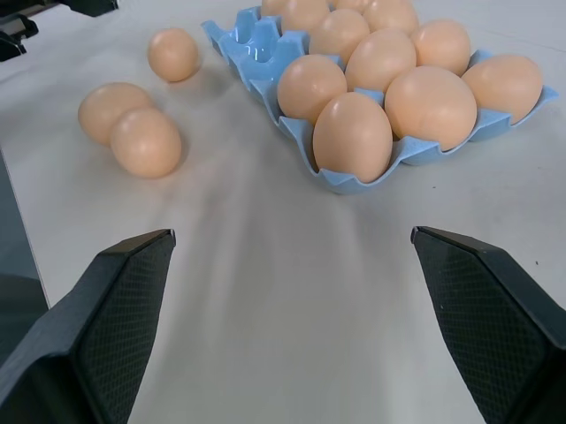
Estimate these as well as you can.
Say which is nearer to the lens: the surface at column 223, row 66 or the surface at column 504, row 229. The surface at column 504, row 229
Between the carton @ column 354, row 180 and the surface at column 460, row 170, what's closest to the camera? The carton @ column 354, row 180
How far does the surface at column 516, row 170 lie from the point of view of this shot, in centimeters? 19.2 cm
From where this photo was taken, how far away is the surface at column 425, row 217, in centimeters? 17.9 cm
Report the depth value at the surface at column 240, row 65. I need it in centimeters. 23.8 cm
